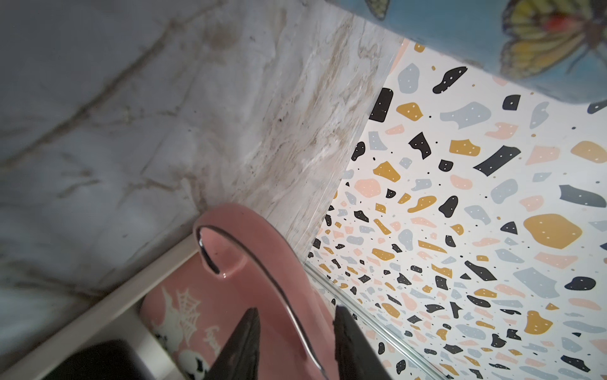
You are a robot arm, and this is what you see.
forward distance from the gripper tips along the approach axis to the blue butterfly mug at (538, 42):
9 millimetres
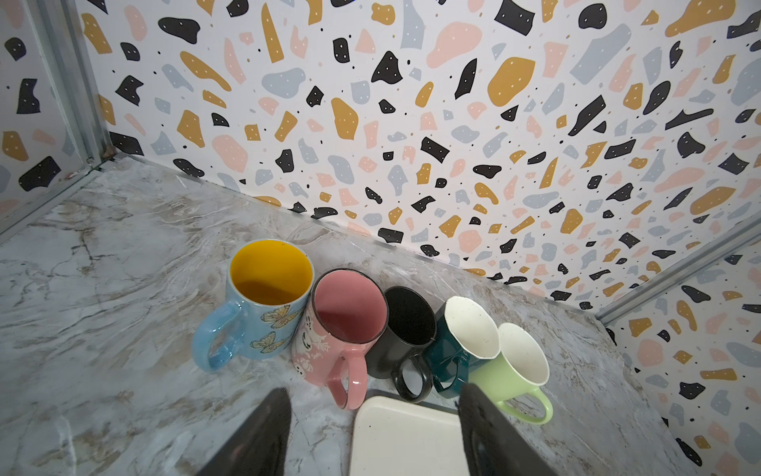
forward distance from the gripper tips along the approach axis to the butterfly mug at (270, 271):
214 millimetres
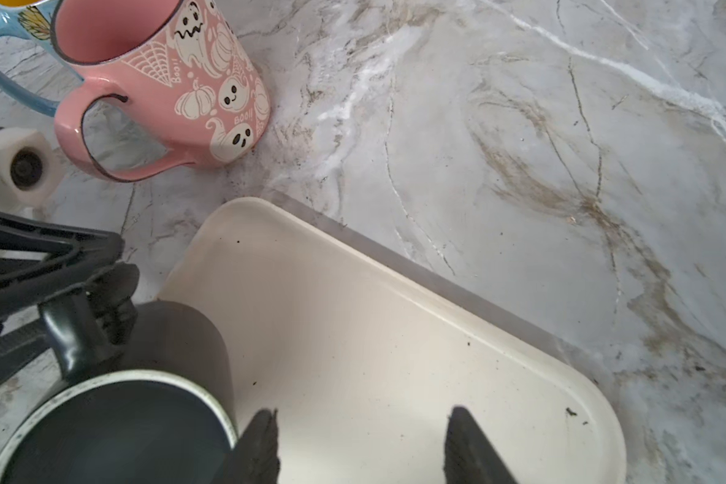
forward distance from the gripper tips along the approach axis to the pink mug at (164, 86):
175 millimetres
